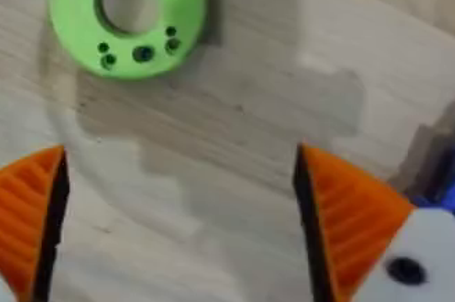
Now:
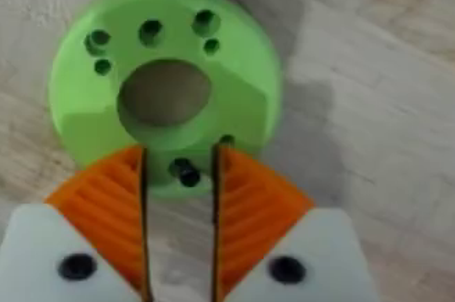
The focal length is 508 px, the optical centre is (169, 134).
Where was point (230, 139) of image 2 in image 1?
[173, 30]
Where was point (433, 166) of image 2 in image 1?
[334, 61]
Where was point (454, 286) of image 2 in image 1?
[374, 170]
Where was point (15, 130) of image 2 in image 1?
[28, 41]
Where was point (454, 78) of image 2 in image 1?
out of view
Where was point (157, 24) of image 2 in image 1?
out of view
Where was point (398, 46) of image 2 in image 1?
out of view
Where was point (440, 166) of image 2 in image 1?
[339, 61]
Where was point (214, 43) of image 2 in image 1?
out of view
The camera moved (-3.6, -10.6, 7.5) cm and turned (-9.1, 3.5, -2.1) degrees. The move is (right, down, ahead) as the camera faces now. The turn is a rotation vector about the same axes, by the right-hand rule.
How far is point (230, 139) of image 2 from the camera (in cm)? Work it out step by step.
Match in image 1: (173, 30)
Lens distortion: small
With the camera's turn undone = (173, 30) rotated by (9.1, -3.5, 2.1) degrees = (147, -58)
Disparity in y = -58 - 139 = -197 px
Pixels from centre = -58 - 134 = -192 px
Depth = (focal length · move down - pixels from centre · move ahead) / disparity = (508 · (-10.6) - (-192) · 7.5) / (-197) = (-5384.8 - (-1440)) / (-197) = -3944.8 / (-197) = 20.0 cm
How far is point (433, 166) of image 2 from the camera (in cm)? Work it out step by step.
Match in image 1: (334, 61)
Lens distortion: small
With the camera's turn undone = (334, 61) rotated by (9.1, -3.5, 2.1) degrees = (309, -16)
Disparity in y = -16 - 166 = -182 px
Pixels from centre = -16 - 134 = -150 px
Depth = (focal length · move down - pixels from centre · move ahead) / disparity = (508 · (-10.6) - (-150) · 7.5) / (-182) = (-5384.8 - (-1125)) / (-182) = -4259.8 / (-182) = 23.4 cm
